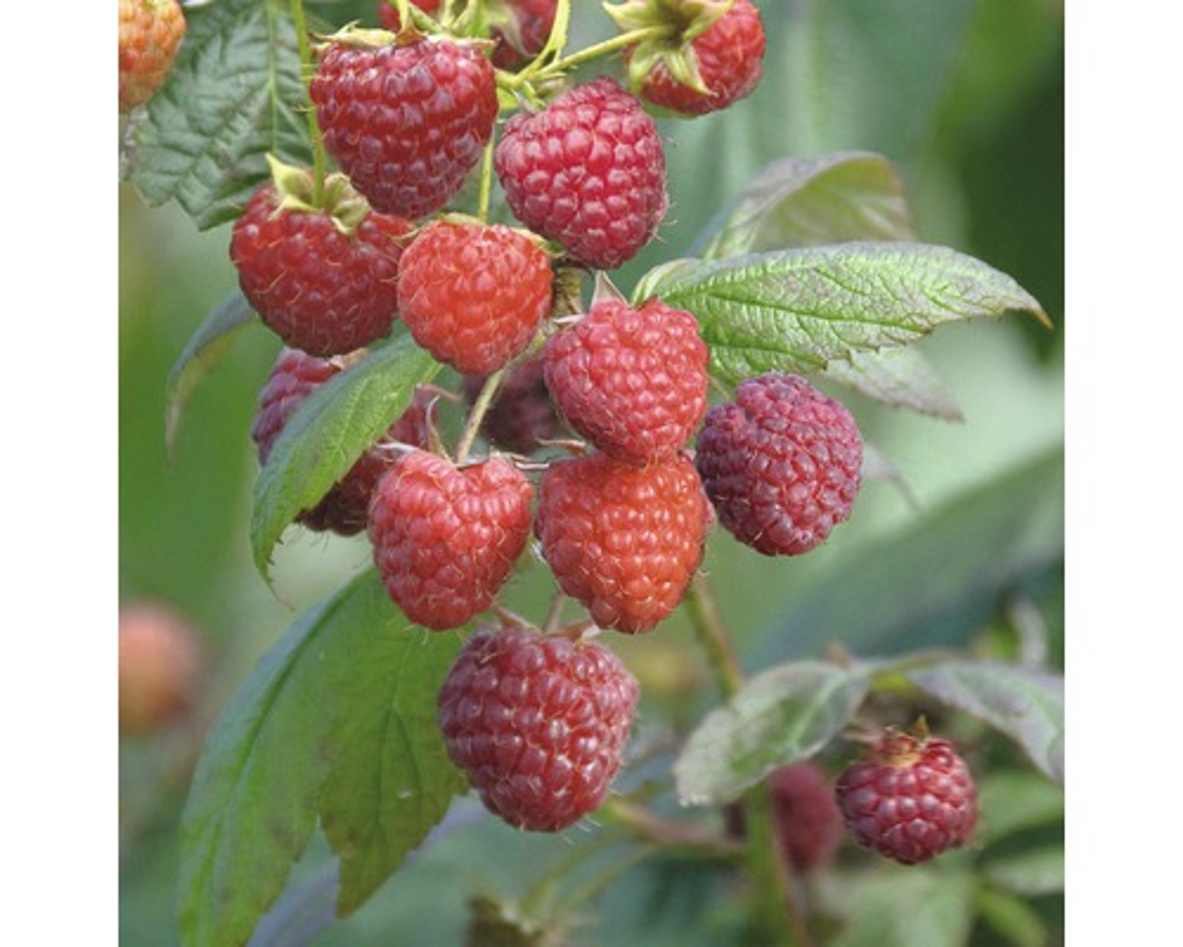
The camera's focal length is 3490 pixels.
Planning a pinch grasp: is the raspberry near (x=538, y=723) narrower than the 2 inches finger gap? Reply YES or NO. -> YES.
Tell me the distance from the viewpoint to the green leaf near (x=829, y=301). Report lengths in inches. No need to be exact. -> 15 inches.
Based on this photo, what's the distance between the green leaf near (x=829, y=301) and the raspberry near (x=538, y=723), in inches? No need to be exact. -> 2 inches.
